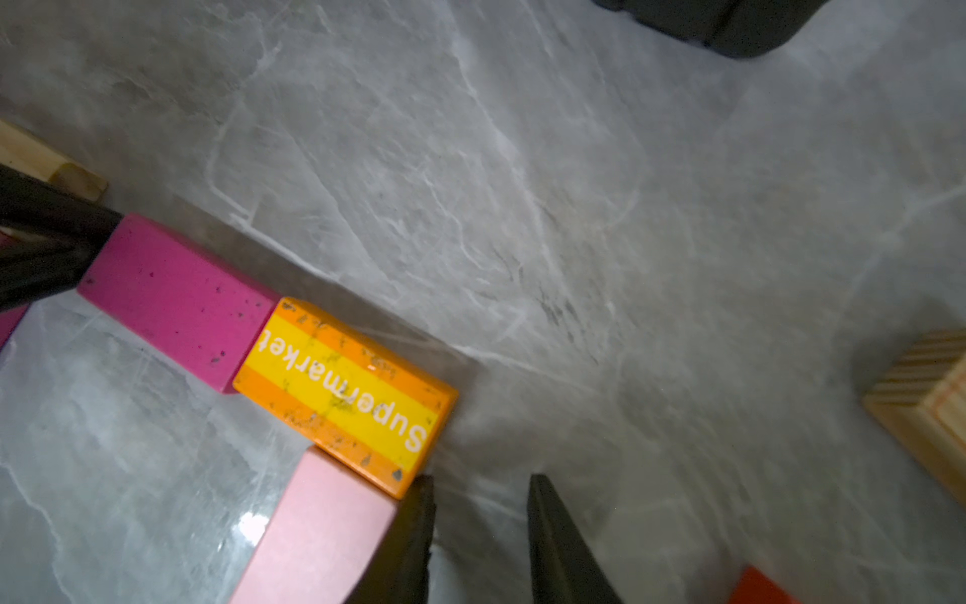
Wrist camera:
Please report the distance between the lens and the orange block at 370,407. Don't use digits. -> four inches
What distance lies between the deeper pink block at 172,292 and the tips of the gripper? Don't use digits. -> four inches
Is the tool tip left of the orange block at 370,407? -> nope
